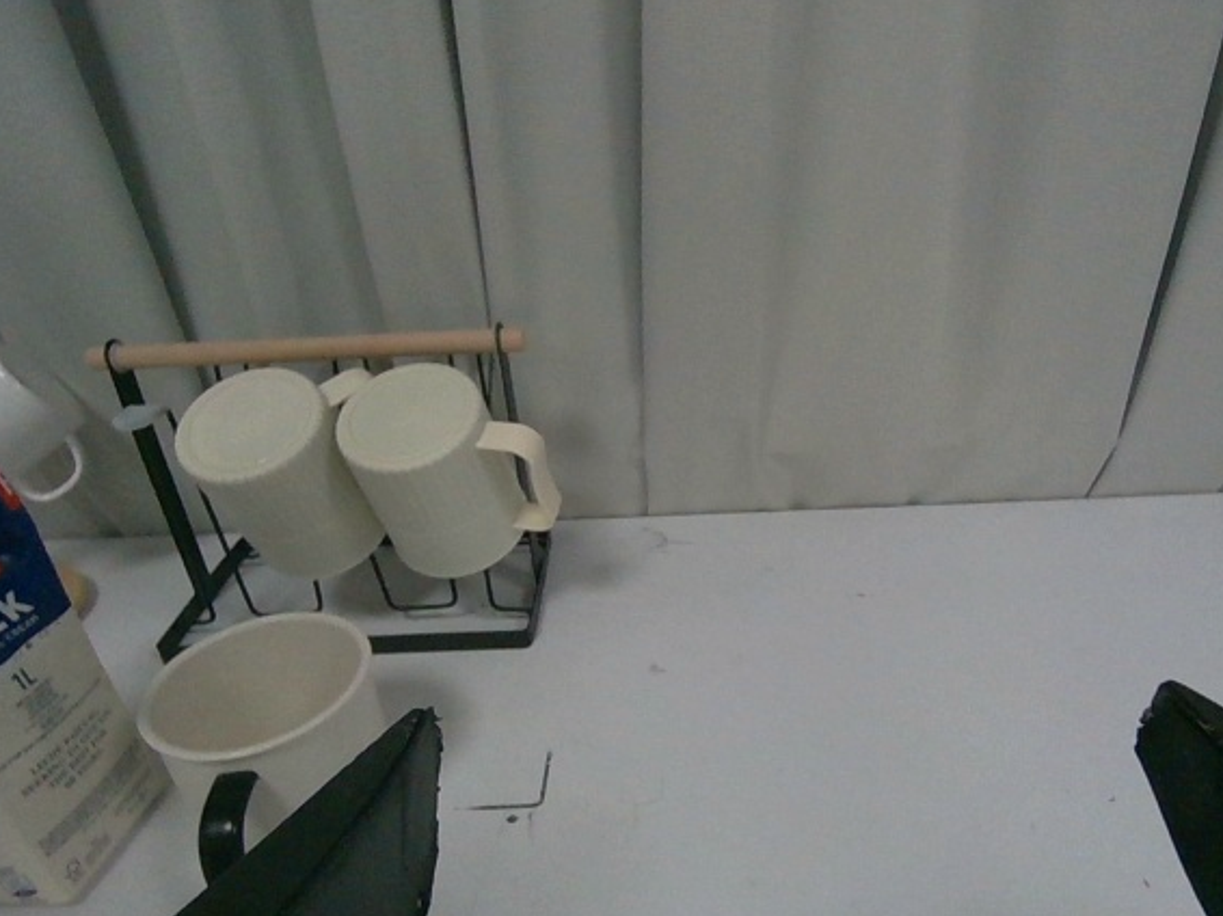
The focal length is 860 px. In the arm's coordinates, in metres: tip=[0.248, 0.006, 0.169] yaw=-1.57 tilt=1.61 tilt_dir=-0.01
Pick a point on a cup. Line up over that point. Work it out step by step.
Cup: pixel (428, 456)
Where the gripper would land: below the picture
Gap right in the picture ≈ -0.137 m
Gap up in the picture ≈ 0.309 m
Picture right, in the arm's axes = (cos(yaw), sin(yaw)) = (cos(-1.57), sin(-1.57)) = (0.001, -1.000)
Picture up, in the arm's axes = (-sin(yaw), cos(yaw)) = (1.000, 0.001)
Move = gap right × picture right + gap up × picture up = -0.137 × (0.001, -1.000) + 0.309 × (1.000, 0.001) = (0.309, 0.137) m
Goal = tip + move = (0.248, 0.006) + (0.309, 0.137) = (0.557, 0.143) m
Length of the move = √(0.309² + 0.137²) = 0.338 m
Lined up before the move (within 0.02 m)? 0.338 ≥ 0.02, so no
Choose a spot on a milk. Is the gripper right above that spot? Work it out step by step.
Milk: pixel (76, 778)
Where the gripper would land: below the picture
Gap right in the picture ≈ -0.267 m
Gap up in the picture ≈ 0.185 m
Picture right, in the arm's axes = (cos(yaw), sin(yaw)) = (cos(-1.57), sin(-1.57)) = (0.001, -1.000)
Picture up, in the arm's axes = (-sin(yaw), cos(yaw)) = (1.000, 0.001)
Move = gap right × picture right + gap up × picture up = -0.267 × (0.001, -1.000) + 0.185 × (1.000, 0.001) = (0.185, 0.267) m
Goal = tip + move = (0.248, 0.006) + (0.185, 0.267) = (0.433, 0.273) m
Length of the move = √(0.185² + 0.267²) = 0.325 m
Lined up (within 0.02 m)? 0.325 ≥ 0.02, so no
